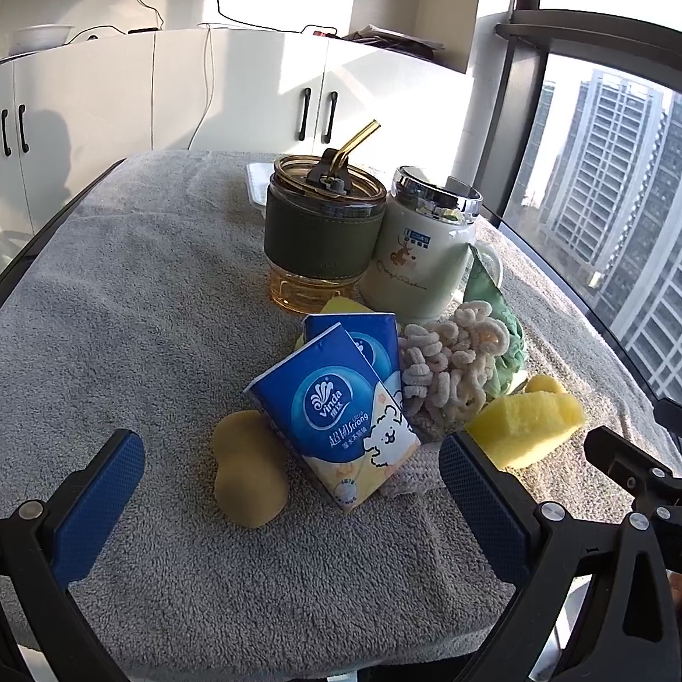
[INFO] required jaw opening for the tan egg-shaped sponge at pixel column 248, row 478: 32 millimetres
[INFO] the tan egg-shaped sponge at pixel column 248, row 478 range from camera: 150 millimetres
